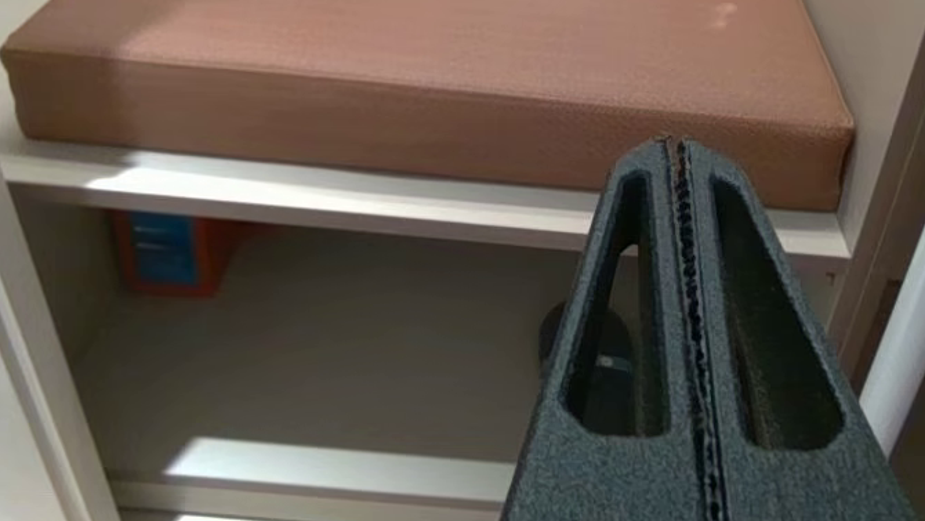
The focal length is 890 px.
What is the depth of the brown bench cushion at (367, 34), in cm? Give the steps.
Actual size ≈ 67.4 cm
Edge pixels: (48, 4), (832, 78)
Size in the image = √((832 − 48)² + (78 − 4)²) = 787 px
Distance = focal length × actual size ÷ size in the image = 890 × 67.4 ÷ 787 = 76.2 cm
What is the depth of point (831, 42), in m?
0.822
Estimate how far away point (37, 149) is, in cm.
72.4
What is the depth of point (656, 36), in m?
0.806
